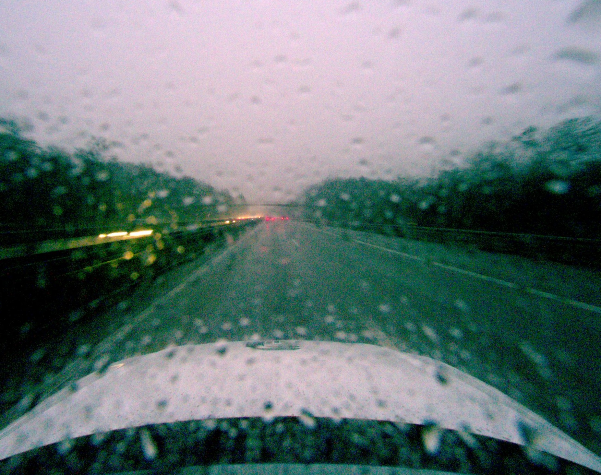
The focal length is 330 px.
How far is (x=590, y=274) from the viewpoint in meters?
8.94

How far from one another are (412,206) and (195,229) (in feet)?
48.6

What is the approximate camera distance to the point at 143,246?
18.3m

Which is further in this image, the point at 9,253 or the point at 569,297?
the point at 569,297

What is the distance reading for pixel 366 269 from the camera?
9803 millimetres

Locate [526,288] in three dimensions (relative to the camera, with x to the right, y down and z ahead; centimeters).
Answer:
(449, 99, 729)

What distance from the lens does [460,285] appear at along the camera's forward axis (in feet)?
24.7

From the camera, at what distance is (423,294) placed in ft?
22.0

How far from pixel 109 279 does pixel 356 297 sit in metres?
5.15

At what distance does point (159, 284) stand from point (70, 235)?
7.24 feet

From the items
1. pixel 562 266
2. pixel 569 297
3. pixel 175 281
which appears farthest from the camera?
pixel 562 266

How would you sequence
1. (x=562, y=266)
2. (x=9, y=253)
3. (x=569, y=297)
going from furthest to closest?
(x=562, y=266), (x=569, y=297), (x=9, y=253)

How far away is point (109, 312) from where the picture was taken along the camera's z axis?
17.0 ft

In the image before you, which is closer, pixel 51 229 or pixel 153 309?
pixel 153 309

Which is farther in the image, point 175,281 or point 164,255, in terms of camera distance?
point 164,255

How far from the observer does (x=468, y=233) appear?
1721 centimetres

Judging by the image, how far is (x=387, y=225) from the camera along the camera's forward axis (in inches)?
953

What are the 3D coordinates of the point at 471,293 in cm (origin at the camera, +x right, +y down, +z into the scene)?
(319, 102, 676)

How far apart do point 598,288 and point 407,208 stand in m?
17.0

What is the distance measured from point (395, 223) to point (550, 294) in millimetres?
17479

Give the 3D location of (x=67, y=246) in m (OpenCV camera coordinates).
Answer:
(-4.45, 0.17, 5.93)

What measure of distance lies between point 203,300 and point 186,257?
20.8 ft

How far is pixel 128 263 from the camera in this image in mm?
9583
